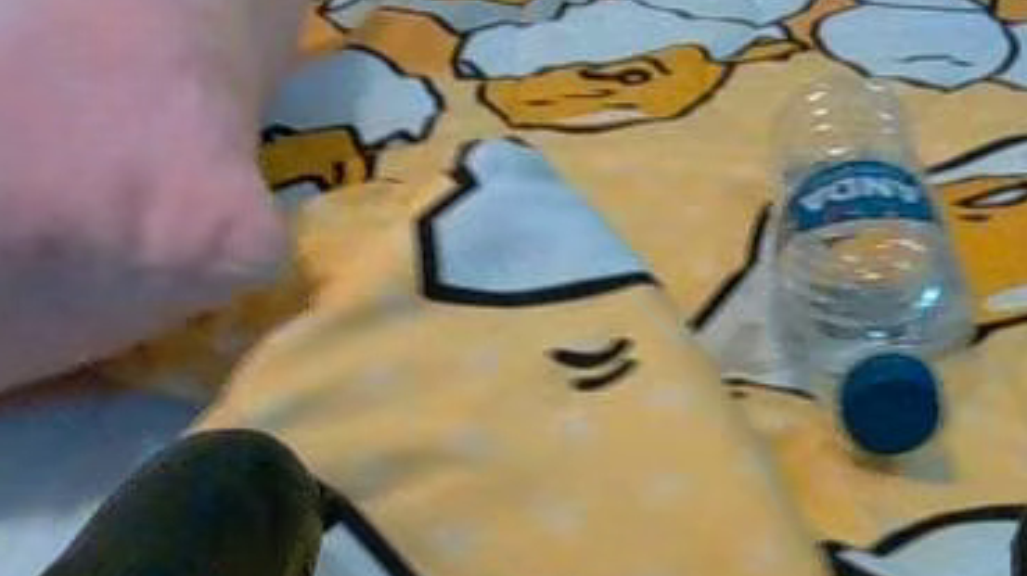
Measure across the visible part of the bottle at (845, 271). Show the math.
True size ≈ 5.9 cm
Edge pixels: (771, 298), (947, 235)
Size in pixels = √((947 − 771)² + (298 − 235)²) = 187 px
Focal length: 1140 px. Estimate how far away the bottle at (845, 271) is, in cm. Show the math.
Depth = focal length × true size ÷ size in pixels = 1140 × 5.9 ÷ 187 = 36.0 cm
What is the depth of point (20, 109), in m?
0.297
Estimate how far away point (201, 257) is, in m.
0.295
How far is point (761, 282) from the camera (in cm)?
41.5
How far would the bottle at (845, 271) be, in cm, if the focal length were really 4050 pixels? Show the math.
Depth = focal length × true size ÷ size in pixels = 4050 × 5.9 ÷ 187 = 127.8 cm
